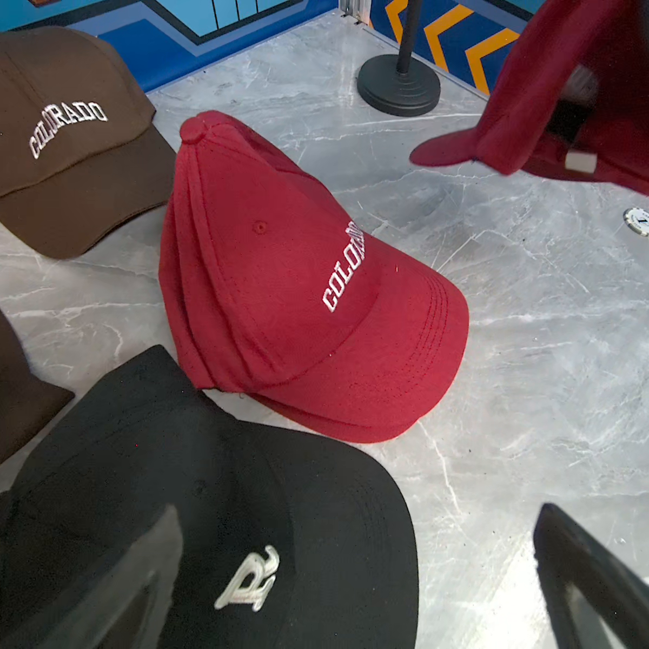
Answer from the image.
(1) From the black cap at (298, 539), is the red COLORADO cap at (313, 320) down or up in the frame?
Solution: up
(2) Which horizontal direction in the frame should the gripper slide to get away from the black cap at (298, 539)?
Solution: right
(3) To back the gripper away from the red COLORADO cap at (313, 320) along the image's horizontal axis, should it move left or right?
Solution: right
